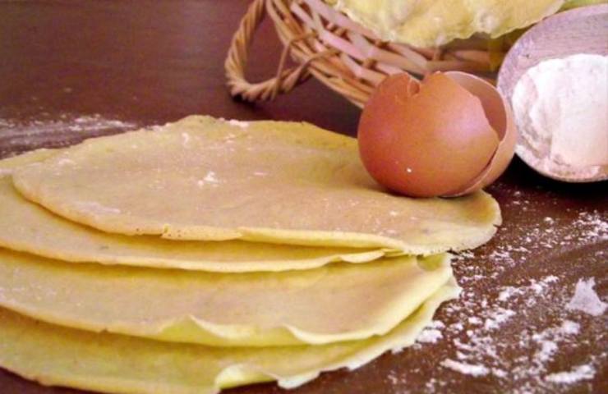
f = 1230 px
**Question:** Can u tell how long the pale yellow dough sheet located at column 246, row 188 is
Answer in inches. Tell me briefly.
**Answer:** 5.9 inches end to end.

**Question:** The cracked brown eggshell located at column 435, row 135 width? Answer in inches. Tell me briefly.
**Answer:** Maybe 1.9 inches.

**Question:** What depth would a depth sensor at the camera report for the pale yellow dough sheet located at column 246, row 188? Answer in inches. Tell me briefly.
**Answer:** It's 15.2 inches away.

